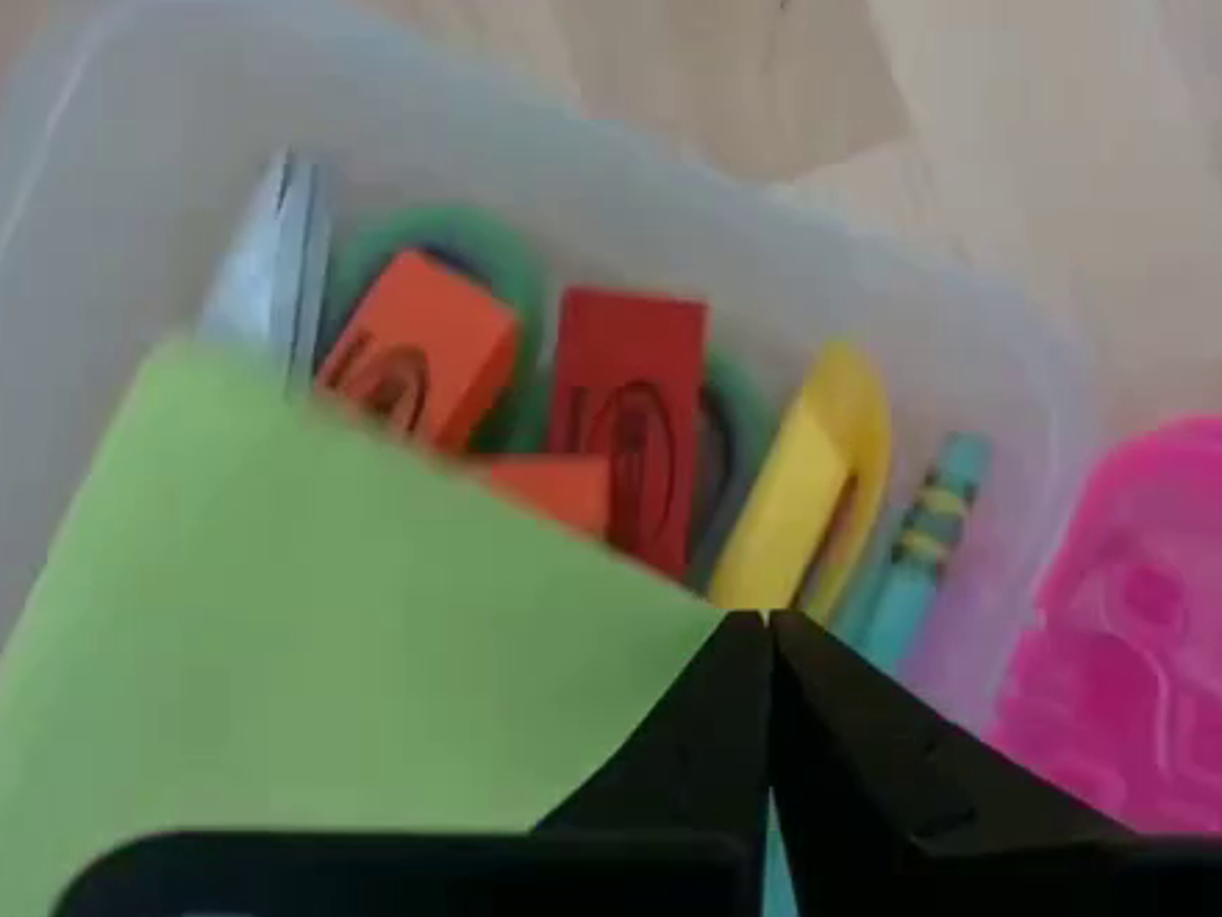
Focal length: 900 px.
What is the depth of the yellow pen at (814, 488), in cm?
12.9
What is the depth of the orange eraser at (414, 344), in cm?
11.0
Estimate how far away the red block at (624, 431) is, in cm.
11.9
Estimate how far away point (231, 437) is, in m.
0.098
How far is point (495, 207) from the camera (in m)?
0.141
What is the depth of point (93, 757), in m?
0.096
